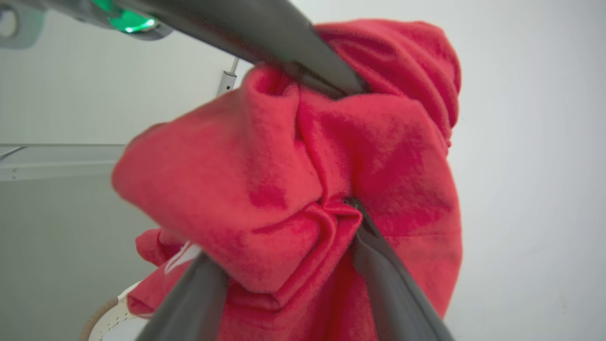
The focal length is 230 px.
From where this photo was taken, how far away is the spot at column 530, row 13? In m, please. Looks like 0.398 m.
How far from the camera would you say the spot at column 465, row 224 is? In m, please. The camera is 0.510 m from the spot at column 465, row 224.
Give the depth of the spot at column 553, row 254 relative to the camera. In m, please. Approximately 0.410 m.
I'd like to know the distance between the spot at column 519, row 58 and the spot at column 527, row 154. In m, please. 0.188 m
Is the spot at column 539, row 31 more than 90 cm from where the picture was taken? No.
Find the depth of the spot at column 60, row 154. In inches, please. The camera is 19.5 in from the spot at column 60, row 154.
